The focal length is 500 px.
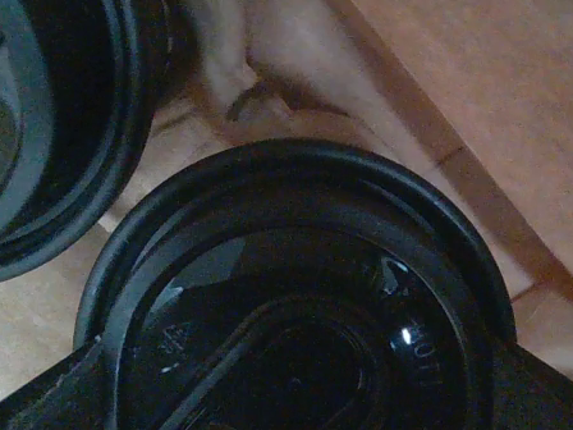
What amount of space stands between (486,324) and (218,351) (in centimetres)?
5.4

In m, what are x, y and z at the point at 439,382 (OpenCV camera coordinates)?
(0.027, 0.030, 0.091)

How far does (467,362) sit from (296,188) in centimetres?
4.3

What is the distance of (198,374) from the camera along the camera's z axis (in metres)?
0.091

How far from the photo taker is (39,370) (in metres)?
0.181

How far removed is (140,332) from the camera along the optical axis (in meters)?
0.091

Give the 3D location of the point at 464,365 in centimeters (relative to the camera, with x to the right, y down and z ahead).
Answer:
(3.1, 2.6, 8.9)

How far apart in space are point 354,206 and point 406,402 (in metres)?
0.037

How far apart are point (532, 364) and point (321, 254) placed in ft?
0.125

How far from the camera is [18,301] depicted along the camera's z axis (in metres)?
0.181

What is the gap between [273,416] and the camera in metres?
0.093

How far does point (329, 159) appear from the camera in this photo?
0.098m

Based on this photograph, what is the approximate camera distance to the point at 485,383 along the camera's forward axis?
0.299 ft

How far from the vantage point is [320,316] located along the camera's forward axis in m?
0.089

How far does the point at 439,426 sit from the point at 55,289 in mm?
149

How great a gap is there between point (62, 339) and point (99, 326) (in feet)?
0.324

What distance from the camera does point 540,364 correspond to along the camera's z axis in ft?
0.263

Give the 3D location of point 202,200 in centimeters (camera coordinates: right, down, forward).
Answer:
(-1.6, -0.3, 9.8)
